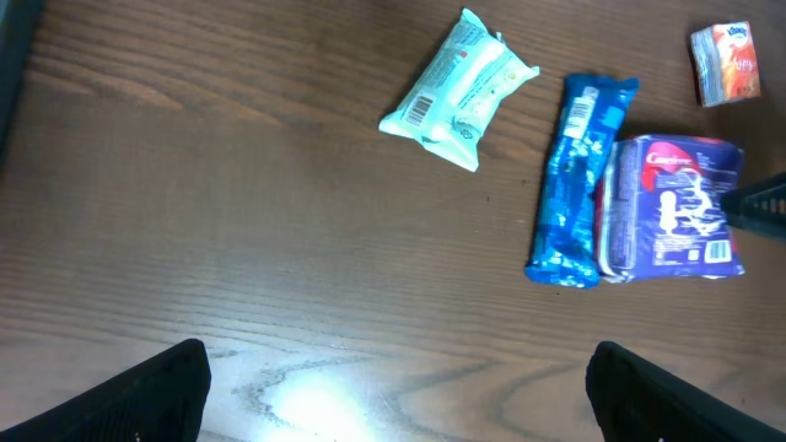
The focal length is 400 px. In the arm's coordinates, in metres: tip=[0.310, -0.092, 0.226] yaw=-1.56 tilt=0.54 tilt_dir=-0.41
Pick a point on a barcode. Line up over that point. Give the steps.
Barcode: at (419, 111)
Going straight down, the gripper lands at: (327, 271)
Error right in the image ≈ 0.066 m
Error up in the image ≈ 0.127 m
Image right, in the arm's axes = (cos(yaw), sin(yaw)) = (cos(-1.56), sin(-1.56)) = (0.011, -1.000)
Image up, in the arm's axes = (-sin(yaw), cos(yaw)) = (1.000, 0.011)
Move = error right × image right + error up × image up = 0.066 × (0.011, -1.000) + 0.127 × (1.000, 0.011) = (0.128, -0.065) m
Goal = tip + move = (0.310, -0.092) + (0.128, -0.065) = (0.438, -0.157) m
Distance to move = √(0.128² + (-0.065)²) = 0.144 m
Lined up to begin with (within 0.02 m)? 0.144 ≥ 0.02, so no
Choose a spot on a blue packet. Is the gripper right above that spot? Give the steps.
Blue packet: at (598, 96)
Going straight down, the gripper lands at: (327, 271)
Error right in the image ≈ 0.227 m
Error up in the image ≈ 0.152 m
Image right, in the arm's axes = (cos(yaw), sin(yaw)) = (cos(-1.56), sin(-1.56)) = (0.011, -1.000)
Image up, in the arm's axes = (-sin(yaw), cos(yaw)) = (1.000, 0.011)
Move = error right × image right + error up × image up = 0.227 × (0.011, -1.000) + 0.152 × (1.000, 0.011) = (0.154, -0.225) m
Goal = tip + move = (0.310, -0.092) + (0.154, -0.225) = (0.464, -0.317) m
Distance to move = √(0.154² + (-0.225)²) = 0.273 m
Lined up (within 0.02 m)? 0.273 ≥ 0.02, so no
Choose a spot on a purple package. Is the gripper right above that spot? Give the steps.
Purple package: at (665, 235)
Going straight down, the gripper lands at: (327, 271)
Error right in the image ≈ 0.269 m
Error up in the image ≈ 0.032 m
Image right, in the arm's axes = (cos(yaw), sin(yaw)) = (cos(-1.56), sin(-1.56)) = (0.011, -1.000)
Image up, in the arm's axes = (-sin(yaw), cos(yaw)) = (1.000, 0.011)
Move = error right × image right + error up × image up = 0.269 × (0.011, -1.000) + 0.032 × (1.000, 0.011) = (0.035, -0.269) m
Goal = tip + move = (0.310, -0.092) + (0.035, -0.269) = (0.345, -0.361) m
Distance to move = √(0.035² + (-0.269)²) = 0.271 m
Lined up (within 0.02 m)? 0.271 ≥ 0.02, so no
